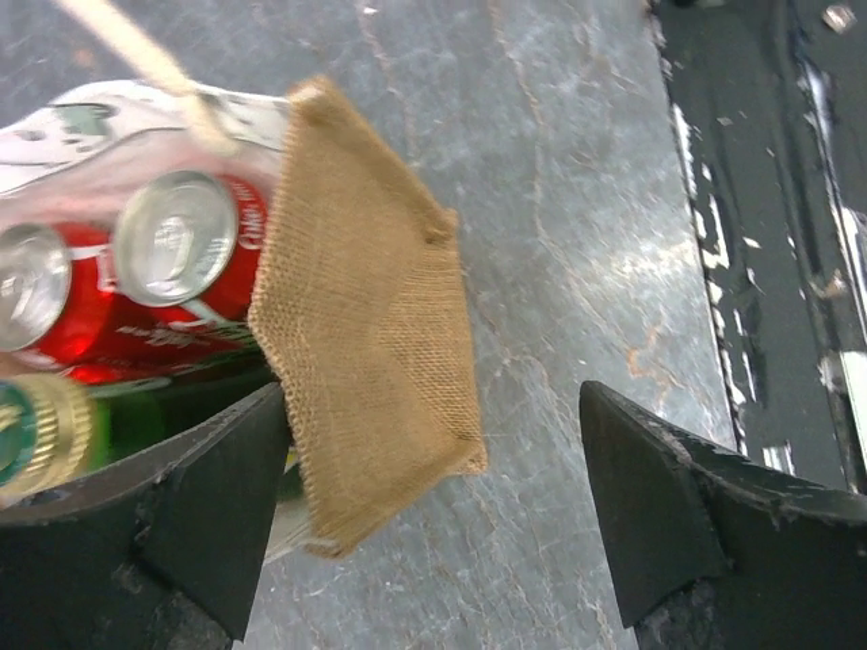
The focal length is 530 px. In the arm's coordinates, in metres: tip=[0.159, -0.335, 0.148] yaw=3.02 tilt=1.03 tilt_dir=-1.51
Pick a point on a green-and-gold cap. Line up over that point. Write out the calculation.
Green-and-gold cap: at (46, 412)
Spot straight below the gripper: (508, 391)
Error right in the picture ≈ -0.074 m
Error up in the picture ≈ -0.004 m
Picture right, in the arm's axes = (cos(yaw), sin(yaw)) = (cos(3.02), sin(3.02)) = (-0.993, 0.121)
Picture up, in the arm's axes = (-sin(yaw), cos(yaw)) = (-0.121, -0.993)
Move = error right * picture right + error up * picture up = -0.074 * (-0.993, 0.121) + (-0.004) * (-0.121, -0.993) = (0.074, -0.005) m
New position = tip + move = (0.159, -0.335) + (0.074, -0.005) = (0.233, -0.340) m
Length of the move = sqrt(0.074^2 + (-0.005)^2) = 0.074 m
Lined up before the move (within 0.02 m)? 0.074 >= 0.02, so no
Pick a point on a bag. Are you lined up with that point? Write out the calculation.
Bag: at (359, 324)
Spot straight below the gripper: (508, 391)
Error right in the picture ≈ -0.037 m
Error up in the picture ≈ 0.025 m
Picture right, in the arm's axes = (cos(yaw), sin(yaw)) = (cos(3.02), sin(3.02)) = (-0.993, 0.121)
Picture up, in the arm's axes = (-sin(yaw), cos(yaw)) = (-0.121, -0.993)
Move = error right * picture right + error up * picture up = -0.037 * (-0.993, 0.121) + 0.025 * (-0.121, -0.993) = (0.034, -0.029) m
New position = tip + move = (0.159, -0.335) + (0.034, -0.029) = (0.193, -0.364) m
Length of the move = sqrt(0.034^2 + (-0.029)^2) = 0.045 m
Lined up (within 0.02 m)? 0.045 >= 0.02, so no
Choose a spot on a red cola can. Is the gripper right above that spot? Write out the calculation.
Red cola can: at (187, 240)
Spot straight below the gripper: (508, 391)
Error right in the picture ≈ -0.099 m
Error up in the picture ≈ 0.056 m
Picture right, in the arm's axes = (cos(yaw), sin(yaw)) = (cos(3.02), sin(3.02)) = (-0.993, 0.121)
Picture up, in the arm's axes = (-sin(yaw), cos(yaw)) = (-0.121, -0.993)
Move = error right * picture right + error up * picture up = -0.099 * (-0.993, 0.121) + 0.056 * (-0.121, -0.993) = (0.092, -0.068) m
New position = tip + move = (0.159, -0.335) + (0.092, -0.068) = (0.251, -0.403) m
Length of the move = sqrt(0.092^2 + (-0.068)^2) = 0.114 m
Lined up (within 0.02 m)? 0.114 >= 0.02, so no
